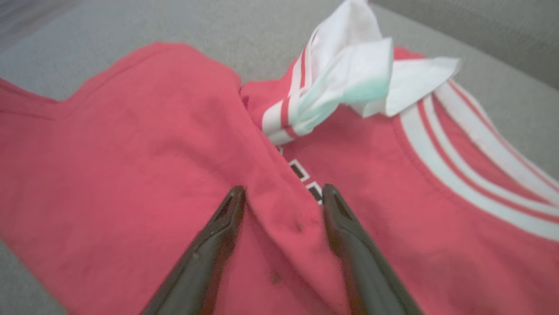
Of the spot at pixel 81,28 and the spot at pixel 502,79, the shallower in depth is the spot at pixel 502,79.
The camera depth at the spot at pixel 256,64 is 7.8 inches.
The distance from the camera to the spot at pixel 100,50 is 9.3 inches.
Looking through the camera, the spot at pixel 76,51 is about 9.6 inches away.
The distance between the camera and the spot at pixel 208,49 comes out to 8.5 inches.
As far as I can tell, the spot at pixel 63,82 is 8.4 inches from the camera.
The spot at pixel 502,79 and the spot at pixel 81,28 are 19.6 inches apart.
